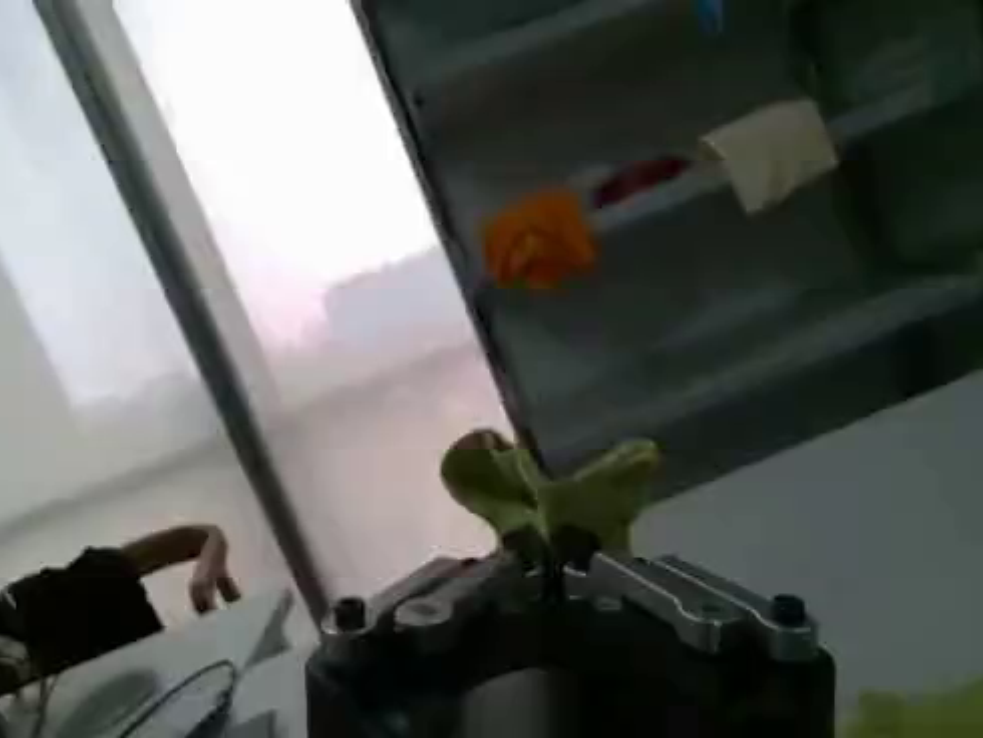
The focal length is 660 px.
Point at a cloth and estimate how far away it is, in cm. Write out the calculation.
Position in the image: (775, 149)
Endpoints: (728, 175), (825, 127)
Size in the image = sqrt((825 - 728)**2 + (175 - 127)**2) = 108 px
Actual size ~ 19.9 cm
Distance from the camera = focal length * actual size / size in the image = 660 * 19.9 / 108 = 121.6 cm
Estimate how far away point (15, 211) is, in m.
1.691
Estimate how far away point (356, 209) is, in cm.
170.2
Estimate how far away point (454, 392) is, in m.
1.768
